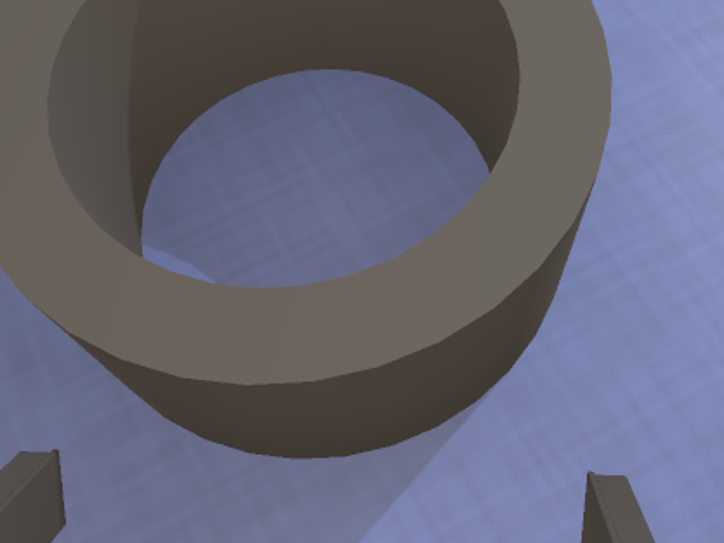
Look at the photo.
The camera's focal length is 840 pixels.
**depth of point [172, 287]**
roughly 4.8 in

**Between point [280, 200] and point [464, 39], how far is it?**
roughly 2.0 in

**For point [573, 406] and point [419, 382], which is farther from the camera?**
point [573, 406]

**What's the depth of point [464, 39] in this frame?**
roughly 6.4 in

